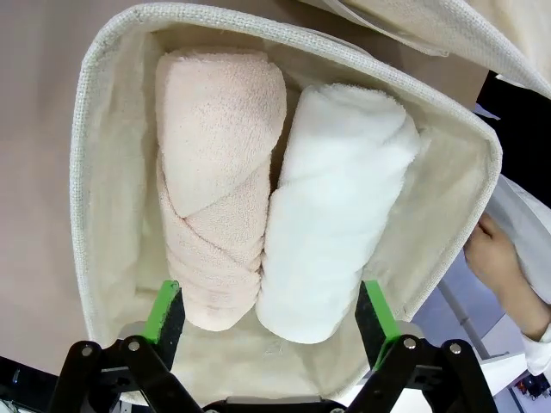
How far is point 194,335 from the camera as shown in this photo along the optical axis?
285 millimetres

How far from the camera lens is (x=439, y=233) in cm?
19.6

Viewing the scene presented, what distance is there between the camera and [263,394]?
260 mm

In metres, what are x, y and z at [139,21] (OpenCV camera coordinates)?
(-0.050, -0.070, 0.092)

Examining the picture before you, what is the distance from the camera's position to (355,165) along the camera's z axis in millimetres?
155

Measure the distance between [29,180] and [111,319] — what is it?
15.1 cm

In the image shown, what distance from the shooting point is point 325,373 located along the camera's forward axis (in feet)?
0.930

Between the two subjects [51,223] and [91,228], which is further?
[51,223]

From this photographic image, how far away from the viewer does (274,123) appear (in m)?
0.161

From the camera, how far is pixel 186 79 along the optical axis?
0.137 m

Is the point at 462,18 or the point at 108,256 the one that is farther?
the point at 108,256

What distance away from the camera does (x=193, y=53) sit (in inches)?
5.44

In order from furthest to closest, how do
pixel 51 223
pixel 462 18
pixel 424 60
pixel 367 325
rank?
pixel 51 223 → pixel 424 60 → pixel 367 325 → pixel 462 18

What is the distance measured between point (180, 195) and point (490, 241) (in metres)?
0.372

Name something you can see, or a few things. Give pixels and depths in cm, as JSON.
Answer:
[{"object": "fluffy pink roll", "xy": [214, 188], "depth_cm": 16.9}]

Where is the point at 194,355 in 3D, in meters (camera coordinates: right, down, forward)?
(-0.078, 0.136, 0.270)

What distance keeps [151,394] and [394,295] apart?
0.679ft

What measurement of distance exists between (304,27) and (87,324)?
24.6 centimetres
